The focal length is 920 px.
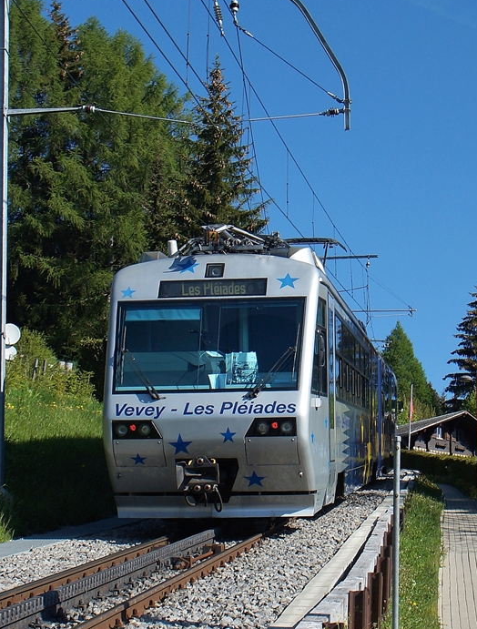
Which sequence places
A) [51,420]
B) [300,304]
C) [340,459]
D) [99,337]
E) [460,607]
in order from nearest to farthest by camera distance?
[460,607], [300,304], [340,459], [51,420], [99,337]

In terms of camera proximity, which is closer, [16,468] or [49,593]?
[49,593]

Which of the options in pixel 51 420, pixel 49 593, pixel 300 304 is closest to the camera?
pixel 49 593

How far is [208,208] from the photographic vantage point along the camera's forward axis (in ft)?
118

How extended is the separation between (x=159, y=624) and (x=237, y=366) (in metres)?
4.57

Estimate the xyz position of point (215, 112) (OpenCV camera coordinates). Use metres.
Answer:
(-0.95, -8.23, 37.24)

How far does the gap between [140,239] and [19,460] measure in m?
29.0

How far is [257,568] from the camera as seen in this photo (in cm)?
973

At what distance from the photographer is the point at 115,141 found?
4483 centimetres

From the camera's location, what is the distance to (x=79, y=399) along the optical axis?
26938mm

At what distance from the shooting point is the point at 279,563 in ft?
33.0

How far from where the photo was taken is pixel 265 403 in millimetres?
10856

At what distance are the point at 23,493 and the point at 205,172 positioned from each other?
23.8 meters

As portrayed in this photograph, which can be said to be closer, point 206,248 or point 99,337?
point 206,248

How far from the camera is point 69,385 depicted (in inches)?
1103

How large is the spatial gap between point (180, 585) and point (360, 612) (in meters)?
2.40

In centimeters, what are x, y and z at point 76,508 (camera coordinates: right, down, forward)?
(-261, 313, 1484)

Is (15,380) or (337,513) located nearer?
(337,513)

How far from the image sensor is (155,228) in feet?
145

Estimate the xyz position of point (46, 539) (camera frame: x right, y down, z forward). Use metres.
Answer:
(-2.53, 2.97, 12.15)

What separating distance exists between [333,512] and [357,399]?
215 cm

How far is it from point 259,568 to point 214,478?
4.99 ft

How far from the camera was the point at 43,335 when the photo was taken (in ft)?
121
